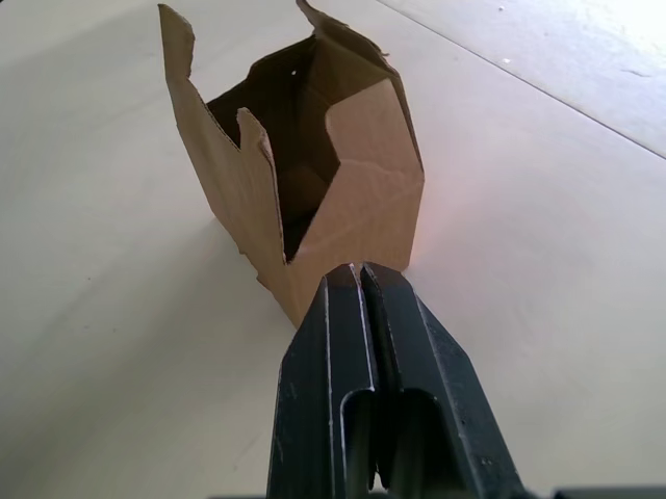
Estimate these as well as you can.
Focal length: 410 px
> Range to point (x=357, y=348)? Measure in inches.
Point (x=357, y=348) sits about 2.6 inches away.
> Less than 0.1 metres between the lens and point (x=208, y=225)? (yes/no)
No.
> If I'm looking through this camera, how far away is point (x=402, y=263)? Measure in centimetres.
The camera is 17.7 centimetres from point (x=402, y=263).
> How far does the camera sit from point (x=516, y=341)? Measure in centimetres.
It's 16.4 centimetres away.
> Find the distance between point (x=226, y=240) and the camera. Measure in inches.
Close to 8.7 inches.
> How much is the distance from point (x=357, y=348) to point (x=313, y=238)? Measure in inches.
Just about 2.6 inches.
